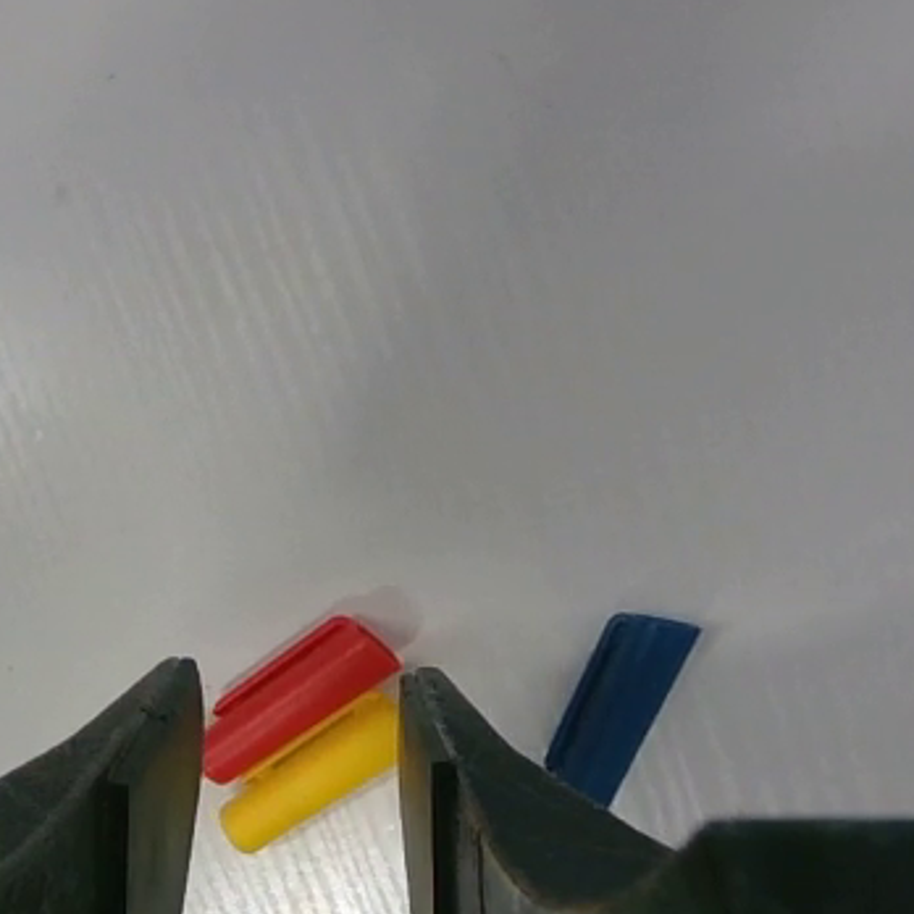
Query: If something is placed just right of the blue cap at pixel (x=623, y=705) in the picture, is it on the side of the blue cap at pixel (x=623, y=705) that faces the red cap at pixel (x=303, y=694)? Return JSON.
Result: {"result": "no"}
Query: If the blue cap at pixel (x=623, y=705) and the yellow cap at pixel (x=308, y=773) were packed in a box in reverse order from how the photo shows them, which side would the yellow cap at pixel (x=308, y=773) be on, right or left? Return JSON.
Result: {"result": "right"}
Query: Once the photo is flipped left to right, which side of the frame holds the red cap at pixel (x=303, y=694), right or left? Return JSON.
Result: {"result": "right"}
